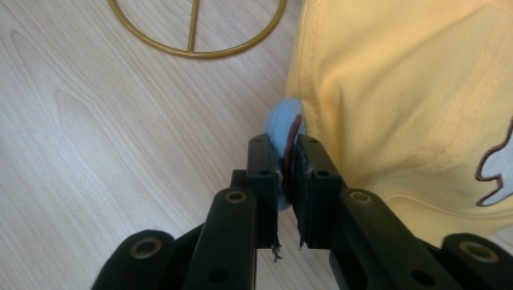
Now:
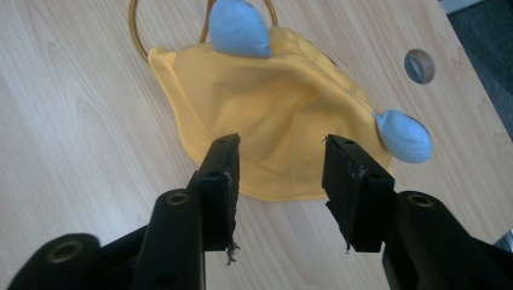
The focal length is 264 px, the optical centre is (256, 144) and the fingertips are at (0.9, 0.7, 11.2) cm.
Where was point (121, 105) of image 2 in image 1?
[110, 90]
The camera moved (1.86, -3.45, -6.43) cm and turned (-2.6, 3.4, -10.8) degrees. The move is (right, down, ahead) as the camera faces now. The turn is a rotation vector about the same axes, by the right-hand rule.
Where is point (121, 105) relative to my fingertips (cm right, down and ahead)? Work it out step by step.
In image 1: (110, 90)
Lens distortion: small
Without the rotation = (110, 90) rotated by (2.6, -3.4, 10.8) degrees = (102, 46)
Shift in y = 46 - 105 = -59 px
Pixels from centre = 46 - 144 = -98 px
Depth = (focal length × move down - pixels from centre × move ahead) / shift = (264 × (-3.45) - (-98) × (-6.43)) / (-59) = (-910.8 - 630.14) / (-59) = -1540.94 / (-59) = 26.1 cm
Right of the camera = (x - centre x) × depth / focal length = (121 - 256) × 26.1 / 264 = -13.3 cm
Down from the camera = (y - centre y) × depth / focal length = (105 - 144) × 26.1 / 264 = -3.9 cm
Offset = (right, down, depth) - fingertips = (-13.3, -3.9, 26.1) - (0.9, 0.7, 11.2) = (-14.2, -4.6, 14.9) cm
Between the fingers? no
